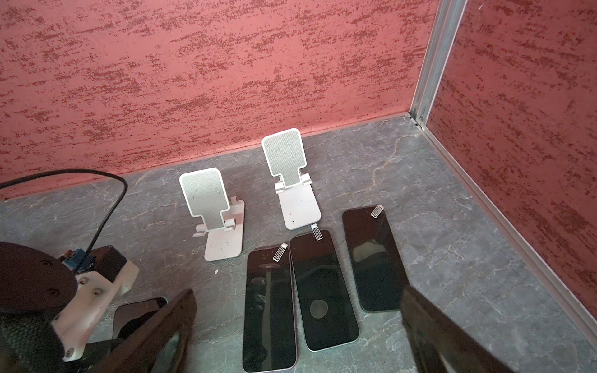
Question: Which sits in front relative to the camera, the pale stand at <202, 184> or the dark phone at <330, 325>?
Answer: the dark phone

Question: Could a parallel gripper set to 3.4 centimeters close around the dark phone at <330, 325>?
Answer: nope

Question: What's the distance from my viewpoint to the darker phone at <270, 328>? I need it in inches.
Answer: 11.1 inches

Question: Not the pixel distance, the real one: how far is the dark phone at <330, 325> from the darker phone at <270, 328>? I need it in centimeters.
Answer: 8.0 centimeters

